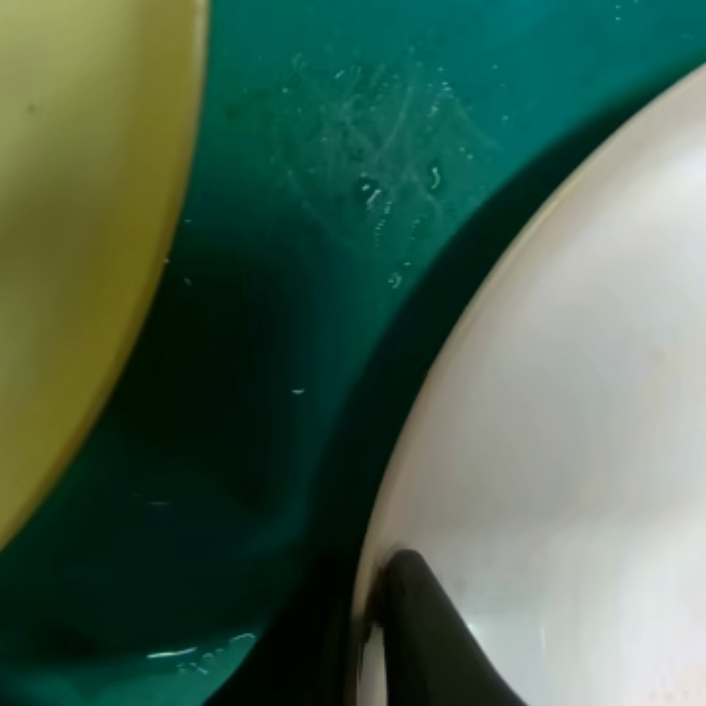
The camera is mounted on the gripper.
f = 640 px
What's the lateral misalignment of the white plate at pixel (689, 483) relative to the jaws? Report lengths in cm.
Right: 5.5 centimetres.

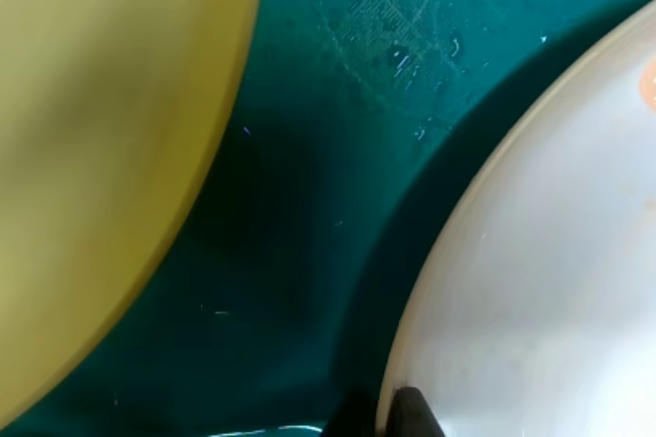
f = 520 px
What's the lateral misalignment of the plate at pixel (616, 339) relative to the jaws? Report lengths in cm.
Right: 4.8 centimetres.

